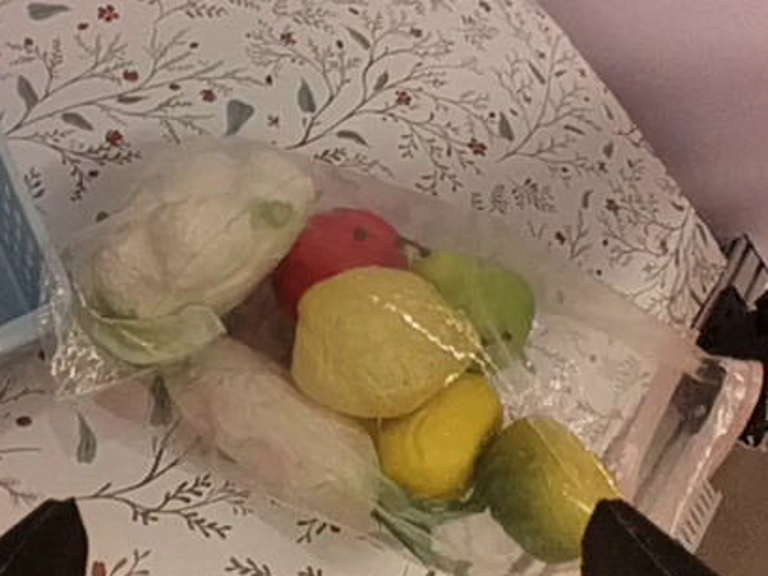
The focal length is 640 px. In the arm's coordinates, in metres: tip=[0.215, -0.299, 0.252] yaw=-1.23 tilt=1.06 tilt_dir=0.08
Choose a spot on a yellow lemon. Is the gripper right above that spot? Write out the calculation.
Yellow lemon: pixel (427, 449)
Where the gripper would land: (128, 550)
Error right in the image ~ 0.111 m
Error up in the image ~ 0.049 m
Image right, in the arm's axes = (cos(yaw), sin(yaw)) = (cos(-1.23), sin(-1.23)) = (0.334, -0.942)
Image up, in the arm's axes = (-sin(yaw), cos(yaw)) = (0.942, 0.334)
Move = error right * image right + error up * image up = 0.111 * (0.334, -0.942) + 0.049 * (0.942, 0.334) = (0.083, -0.088) m
Goal = tip + move = (0.215, -0.299) + (0.083, -0.088) = (0.298, -0.387) m
Distance to move = sqrt(0.083**2 + (-0.088)**2) = 0.121 m
Lined up (within 0.02 m)? 0.121 >= 0.02, so no
